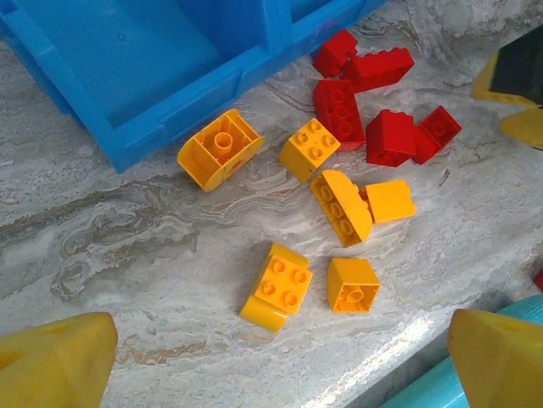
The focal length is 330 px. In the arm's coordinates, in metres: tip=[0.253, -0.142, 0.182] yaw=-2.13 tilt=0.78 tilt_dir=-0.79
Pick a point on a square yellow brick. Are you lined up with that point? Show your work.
Square yellow brick: at (311, 144)
Going straight down, the gripper lands at: (232, 319)
Error right in the picture ≈ 0.055 m
Error up in the picture ≈ 0.130 m
Picture right, in the arm's axes = (cos(yaw), sin(yaw)) = (cos(-2.13), sin(-2.13)) = (-0.531, -0.848)
Picture up, in the arm's axes = (-sin(yaw), cos(yaw)) = (0.848, -0.531)
Move = error right · picture right + error up · picture up = 0.055 · (-0.531, -0.848) + 0.130 · (0.848, -0.531) = (0.081, -0.116) m
Target = tip + move = (0.253, -0.142) + (0.081, -0.116) = (0.334, -0.258) m
Length of the move = √(0.081² + (-0.116)²) = 0.141 m
Lined up (within 0.02 m)? 0.141 ≥ 0.02, so no
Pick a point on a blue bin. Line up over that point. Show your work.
Blue bin: at (140, 70)
Going straight down, the gripper lands at: (232, 319)
Error right in the picture ≈ -0.087 m
Error up in the picture ≈ 0.203 m
Picture right, in the arm's axes = (cos(yaw), sin(yaw)) = (cos(-2.13), sin(-2.13)) = (-0.531, -0.848)
Picture up, in the arm's axes = (-sin(yaw), cos(yaw)) = (0.848, -0.531)
Move = error right · picture right + error up · picture up = -0.087 · (-0.531, -0.848) + 0.203 · (0.848, -0.531) = (0.218, -0.034) m
Target = tip + move = (0.253, -0.142) + (0.218, -0.034) = (0.471, -0.176) m
Length of the move = √(0.218² + (-0.034)²) = 0.221 m
Lined up before moving (within 0.02 m)? 0.221 ≥ 0.02, so no
